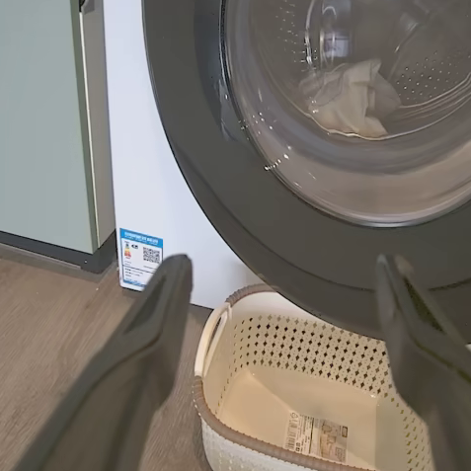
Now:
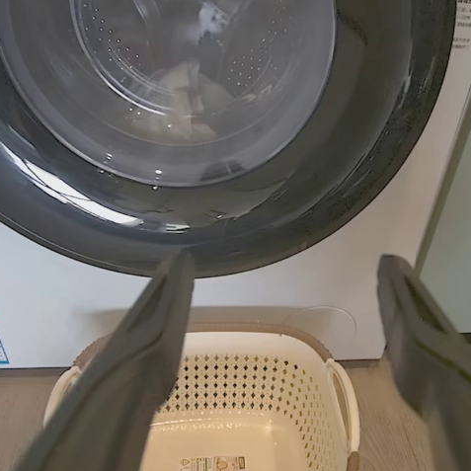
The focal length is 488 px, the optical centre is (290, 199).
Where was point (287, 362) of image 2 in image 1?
hidden
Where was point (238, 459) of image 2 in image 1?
[342, 428]
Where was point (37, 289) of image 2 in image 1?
[202, 232]
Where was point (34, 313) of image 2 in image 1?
[194, 252]
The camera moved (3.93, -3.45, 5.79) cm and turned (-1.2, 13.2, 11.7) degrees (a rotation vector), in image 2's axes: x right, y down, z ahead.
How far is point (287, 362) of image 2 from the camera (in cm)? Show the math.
Same point in image 1: hidden, so can't triangulate
Depth by eye ≈ 60.2 cm
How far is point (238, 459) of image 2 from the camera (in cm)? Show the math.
Same point in image 1: (342, 428)
Lens distortion: small
With the camera's turn undone = (342, 428) rotated by (1.2, -13.2, -11.7) degrees = (274, 410)
Disparity in y = 410 - 459 = -49 px
Pixels from centre = 410 - 199 = 211 px
Depth = (focal length × move down - pixels from centre × move ahead) / disparity = (488 × (-3.45) - 211 × 5.79) / (-49) = (-1683.6 - 1221.69) / (-49) = -2905.29 / (-49) = 59.3 cm
